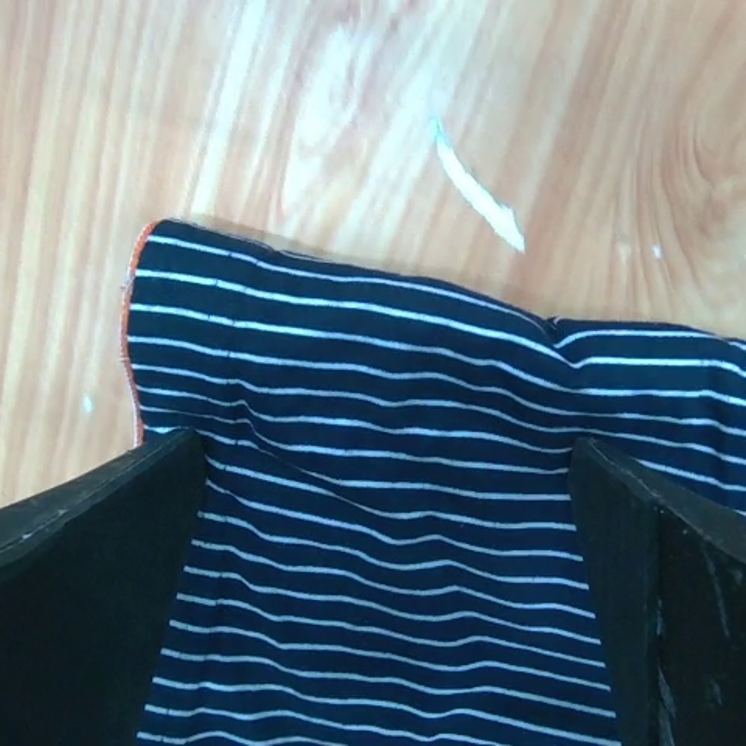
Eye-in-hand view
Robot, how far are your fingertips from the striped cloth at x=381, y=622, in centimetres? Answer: 4.1 centimetres
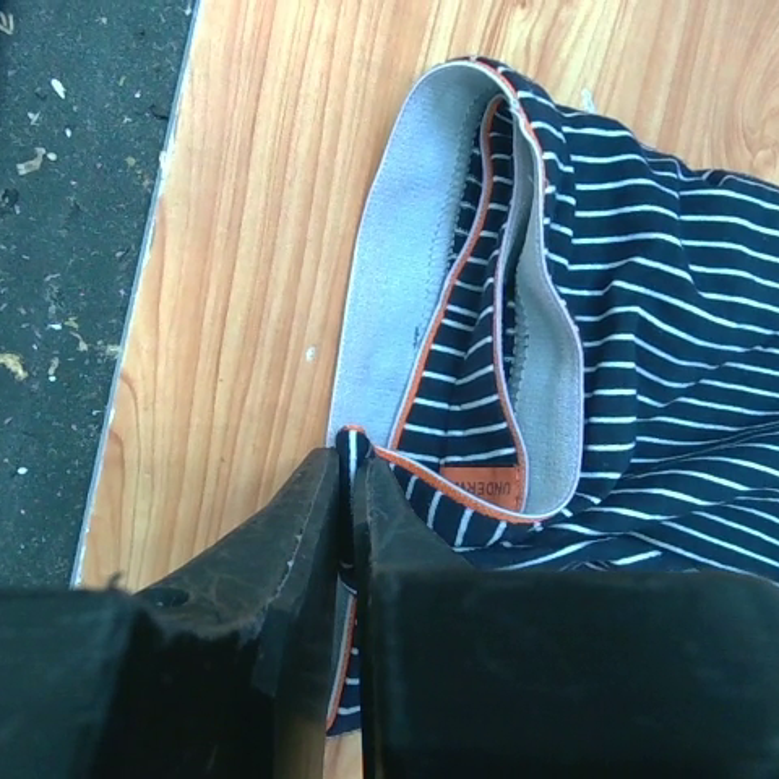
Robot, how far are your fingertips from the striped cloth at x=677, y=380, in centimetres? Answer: 9.8 centimetres
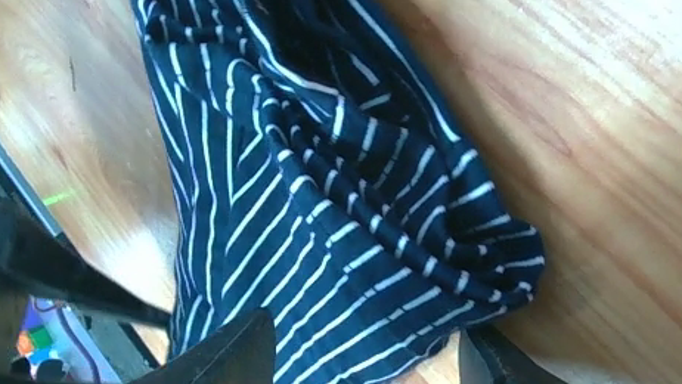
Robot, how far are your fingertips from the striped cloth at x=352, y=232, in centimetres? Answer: 2.8 centimetres
